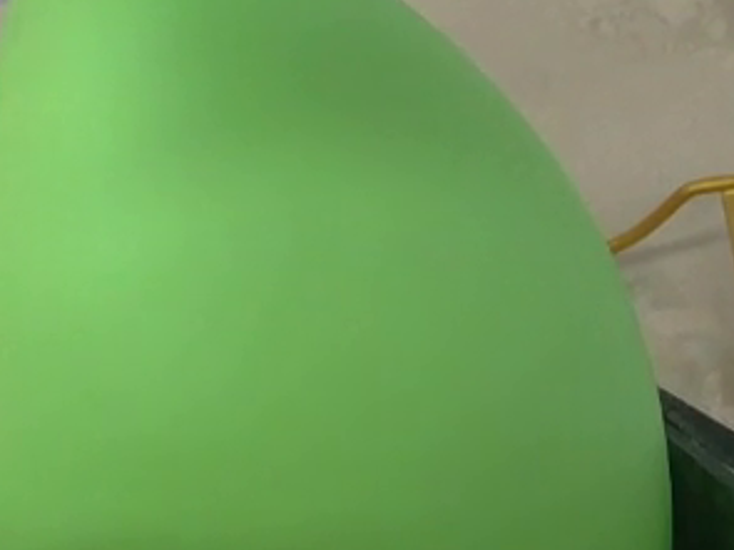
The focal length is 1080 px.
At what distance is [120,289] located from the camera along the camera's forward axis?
0.076 meters

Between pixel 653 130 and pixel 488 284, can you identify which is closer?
pixel 488 284

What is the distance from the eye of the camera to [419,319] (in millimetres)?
79

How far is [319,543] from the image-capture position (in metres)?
0.078

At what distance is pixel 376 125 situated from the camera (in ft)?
0.263

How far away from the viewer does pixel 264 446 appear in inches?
3.01

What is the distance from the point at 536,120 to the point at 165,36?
0.354 metres

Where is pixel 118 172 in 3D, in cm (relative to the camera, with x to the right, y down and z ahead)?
(-1.8, -0.7, 7.6)

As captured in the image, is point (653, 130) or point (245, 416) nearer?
point (245, 416)

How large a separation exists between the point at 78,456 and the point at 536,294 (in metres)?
0.036

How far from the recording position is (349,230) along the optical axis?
3.06 inches

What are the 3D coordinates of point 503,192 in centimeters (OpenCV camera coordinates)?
(1.1, -0.7, 8.6)

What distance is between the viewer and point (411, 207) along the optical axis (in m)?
0.080

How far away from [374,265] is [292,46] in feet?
0.056

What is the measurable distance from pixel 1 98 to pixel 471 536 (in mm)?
48

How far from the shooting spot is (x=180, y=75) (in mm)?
76
